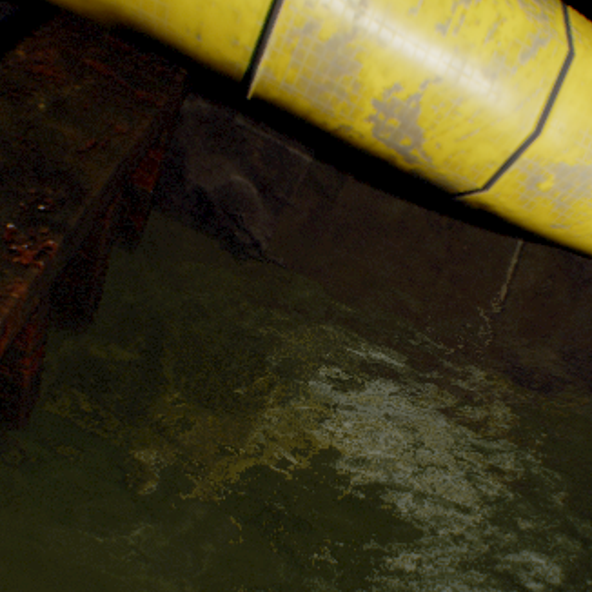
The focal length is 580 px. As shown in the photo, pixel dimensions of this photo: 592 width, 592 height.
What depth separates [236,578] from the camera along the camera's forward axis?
4.44ft

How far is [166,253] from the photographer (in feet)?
5.53

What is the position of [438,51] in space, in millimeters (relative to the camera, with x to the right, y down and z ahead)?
(247, -410, 1036)

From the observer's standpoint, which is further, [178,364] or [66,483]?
[178,364]

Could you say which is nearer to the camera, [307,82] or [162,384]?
[307,82]

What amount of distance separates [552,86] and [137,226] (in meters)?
1.02

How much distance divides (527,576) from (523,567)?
3 cm

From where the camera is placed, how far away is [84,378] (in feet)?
4.58

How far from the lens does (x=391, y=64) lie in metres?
1.04

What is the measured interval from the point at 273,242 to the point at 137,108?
780 millimetres

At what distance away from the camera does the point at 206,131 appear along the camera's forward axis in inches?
60.2

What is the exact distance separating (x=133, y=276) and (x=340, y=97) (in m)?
0.79

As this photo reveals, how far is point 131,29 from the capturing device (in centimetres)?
114

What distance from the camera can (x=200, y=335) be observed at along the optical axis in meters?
1.59

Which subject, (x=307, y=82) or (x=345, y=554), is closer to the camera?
(x=307, y=82)

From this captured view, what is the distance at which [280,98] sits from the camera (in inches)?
45.6

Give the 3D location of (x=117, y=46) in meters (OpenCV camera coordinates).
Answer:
(-0.33, -0.46, 1.19)

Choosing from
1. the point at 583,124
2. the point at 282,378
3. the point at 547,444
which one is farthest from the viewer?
the point at 547,444

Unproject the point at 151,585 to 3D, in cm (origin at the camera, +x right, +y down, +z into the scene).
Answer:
(-33, 66, 128)

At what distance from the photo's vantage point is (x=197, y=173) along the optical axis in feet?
5.31

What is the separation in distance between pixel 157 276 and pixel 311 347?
47 cm

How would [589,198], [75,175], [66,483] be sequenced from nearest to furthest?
[75,175]
[589,198]
[66,483]

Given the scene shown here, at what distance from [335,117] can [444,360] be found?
985 mm
